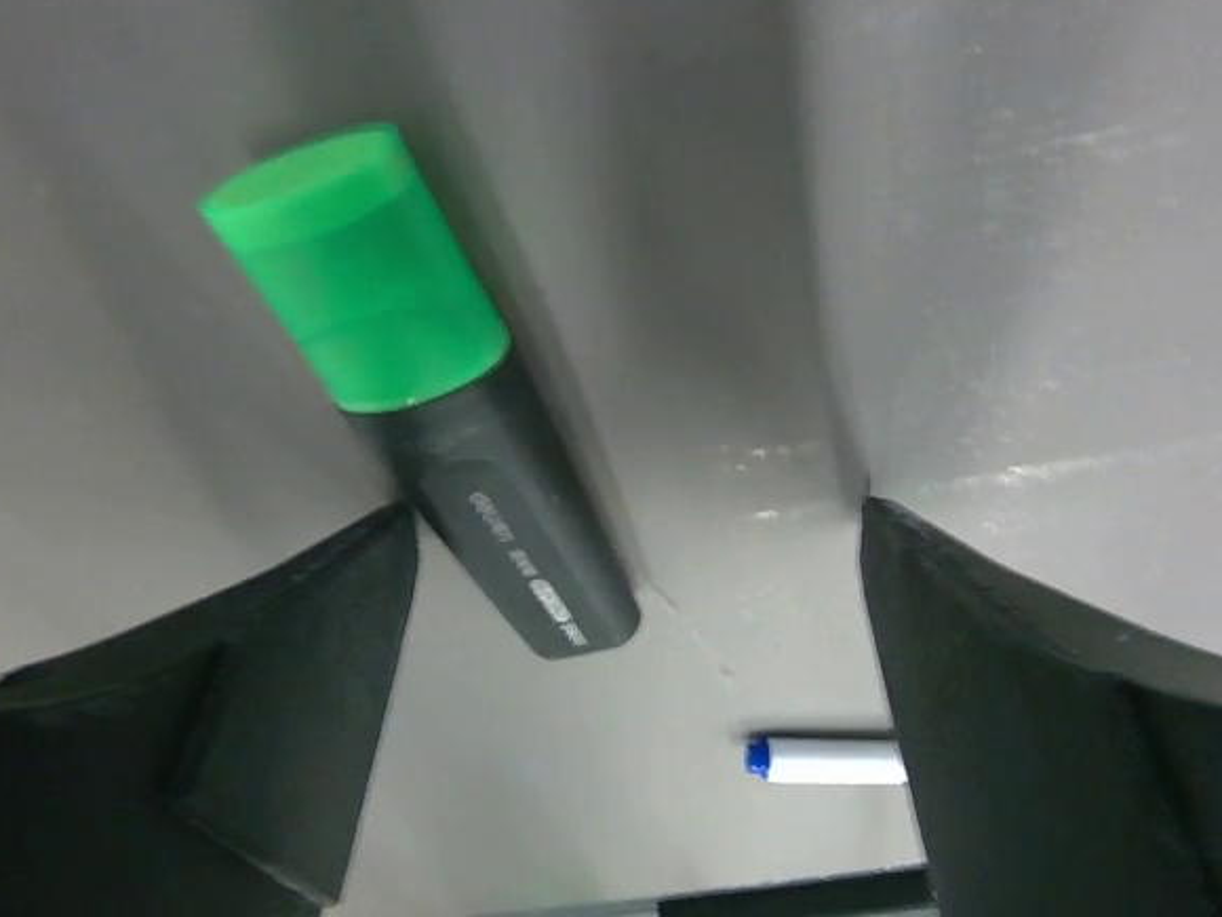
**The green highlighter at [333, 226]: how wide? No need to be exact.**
24 millimetres

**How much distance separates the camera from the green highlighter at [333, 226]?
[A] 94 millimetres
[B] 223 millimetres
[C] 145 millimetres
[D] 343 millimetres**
[A]

